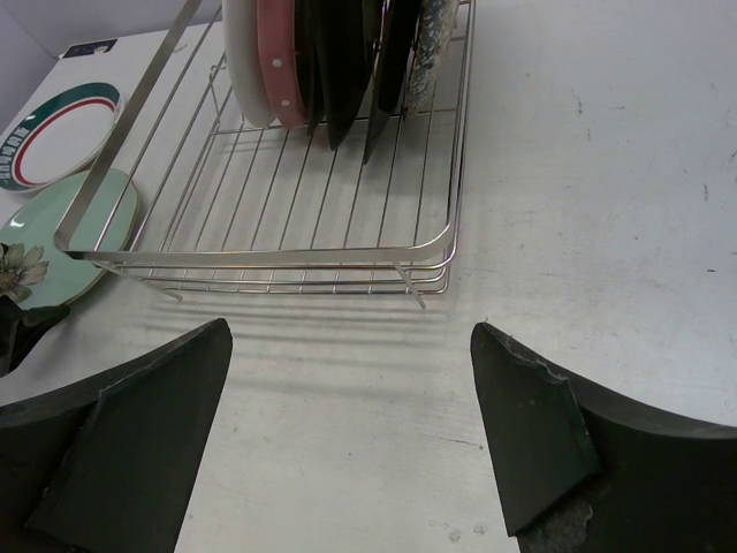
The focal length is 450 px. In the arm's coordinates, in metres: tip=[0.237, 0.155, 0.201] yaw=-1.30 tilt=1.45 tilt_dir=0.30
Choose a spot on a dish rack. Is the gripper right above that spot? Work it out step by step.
Dish rack: at (255, 210)
Spot straight below the gripper: (440, 451)
Gap right in the image ~ -0.167 m
Gap up in the image ~ 0.243 m
Image right, in the arm's axes = (cos(yaw), sin(yaw)) = (cos(-1.30), sin(-1.30)) = (0.267, -0.964)
Image up, in the arm's axes = (-sin(yaw), cos(yaw)) = (0.964, 0.267)
Move = gap right * image right + gap up * image up = -0.167 * (0.267, -0.964) + 0.243 * (0.964, 0.267) = (0.190, 0.226) m
Goal = tip + move = (0.237, 0.155) + (0.190, 0.226) = (0.427, 0.381) m
Distance to move = sqrt(0.190**2 + 0.226**2) = 0.295 m
Lined up (within 0.02 m)? 0.295 >= 0.02, so no
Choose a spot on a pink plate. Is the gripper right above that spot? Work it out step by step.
Pink plate: at (278, 60)
Spot straight below the gripper: (440, 451)
Gap right in the image ~ -0.085 m
Gap up in the image ~ 0.276 m
Image right, in the arm's axes = (cos(yaw), sin(yaw)) = (cos(-1.30), sin(-1.30)) = (0.267, -0.964)
Image up, in the arm's axes = (-sin(yaw), cos(yaw)) = (0.964, 0.267)
Move = gap right * image right + gap up * image up = -0.085 * (0.267, -0.964) + 0.276 * (0.964, 0.267) = (0.243, 0.156) m
Goal = tip + move = (0.237, 0.155) + (0.243, 0.156) = (0.480, 0.311) m
Distance to move = sqrt(0.243**2 + 0.156**2) = 0.289 m
Lined up (within 0.02 m)? 0.289 >= 0.02, so no
